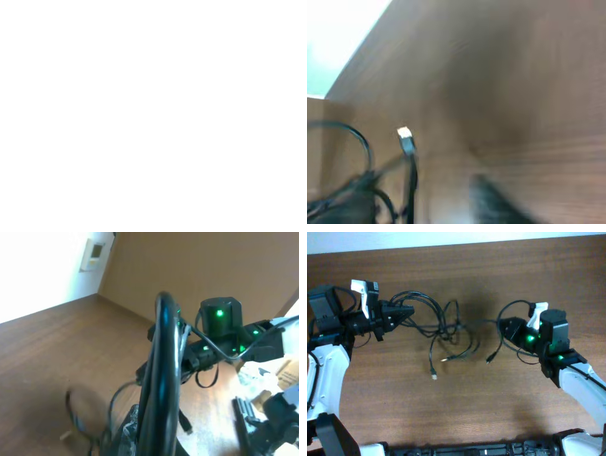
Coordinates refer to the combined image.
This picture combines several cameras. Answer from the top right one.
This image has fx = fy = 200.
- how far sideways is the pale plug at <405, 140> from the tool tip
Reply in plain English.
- Seen from the wrist camera, the pale plug at <405, 140> is offset from the fingertips by 4.0 centimetres to the left.
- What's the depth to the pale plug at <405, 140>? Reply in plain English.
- The pale plug at <405, 140> sits 35.9 centimetres from the camera.
